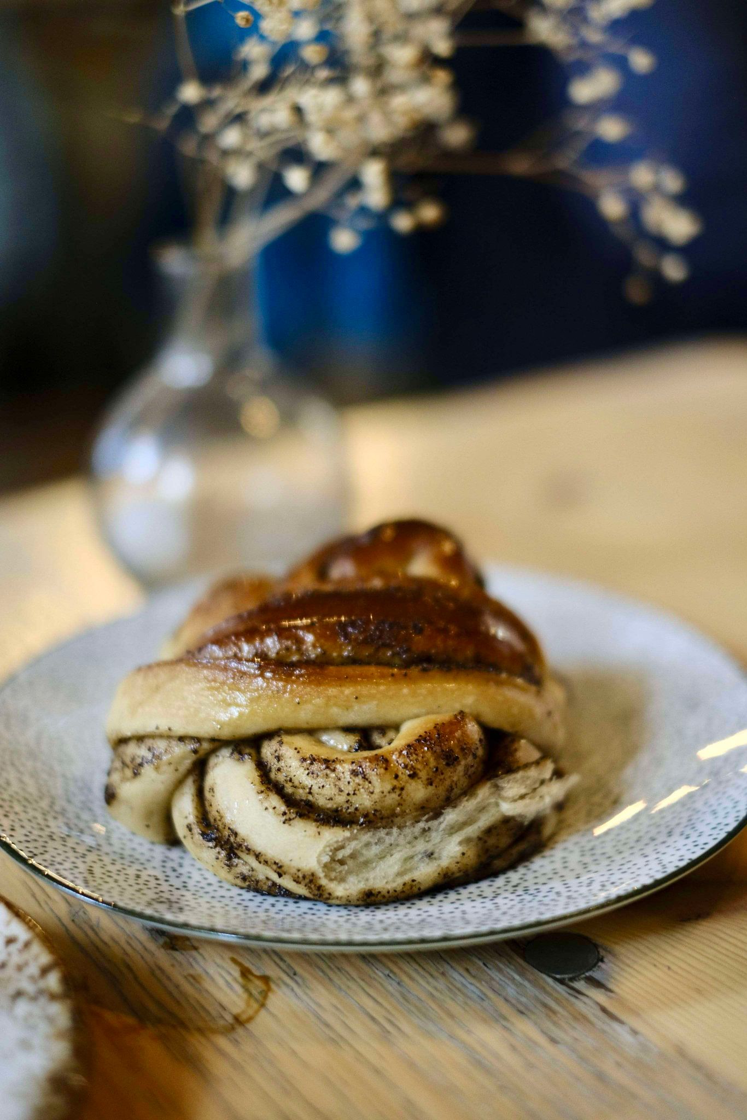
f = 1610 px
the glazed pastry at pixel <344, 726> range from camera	0.39 m
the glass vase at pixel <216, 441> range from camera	0.55 m
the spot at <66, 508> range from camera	0.67 m
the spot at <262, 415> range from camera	0.56 m
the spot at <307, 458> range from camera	0.57 m
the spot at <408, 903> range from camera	0.38 m
